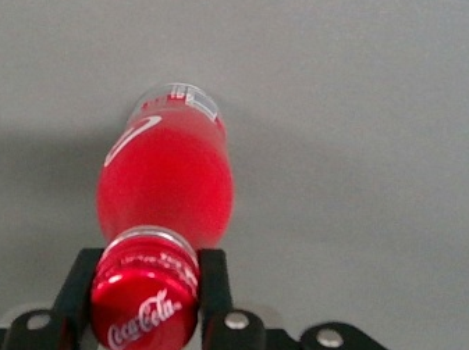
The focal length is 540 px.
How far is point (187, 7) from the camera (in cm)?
28.9
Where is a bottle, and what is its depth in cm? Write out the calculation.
Location: (166, 178)
Opposite edges: (99, 219), (225, 226)
Size in pixels = √((225 - 99)² + (226 - 219)²) = 126 px
Actual size ≈ 4.2 cm
Depth = focal length × actual size / size in pixels = 540 × 4.2 / 126 = 18.0 cm
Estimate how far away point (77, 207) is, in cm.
31.3
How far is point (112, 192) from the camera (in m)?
0.174
